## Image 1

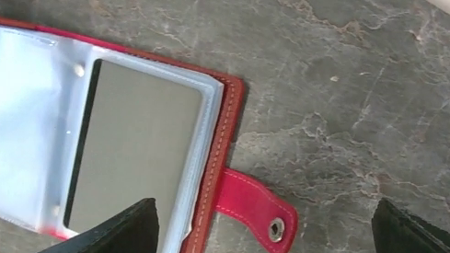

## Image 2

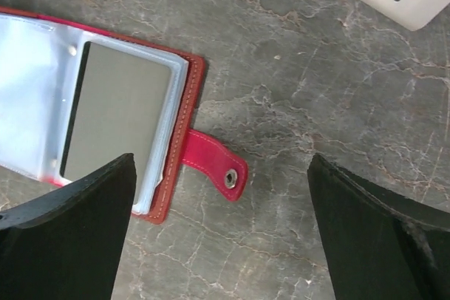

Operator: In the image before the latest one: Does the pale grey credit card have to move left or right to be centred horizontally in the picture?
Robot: right
